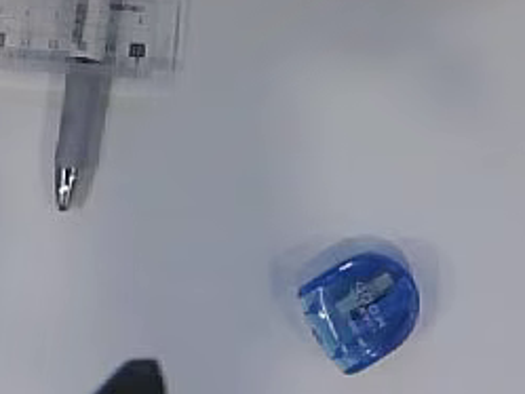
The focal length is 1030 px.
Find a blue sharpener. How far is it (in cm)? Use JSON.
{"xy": [357, 308], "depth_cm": 36.3}
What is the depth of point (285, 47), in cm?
38.6
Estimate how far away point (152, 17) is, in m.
0.385
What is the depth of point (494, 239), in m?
0.380
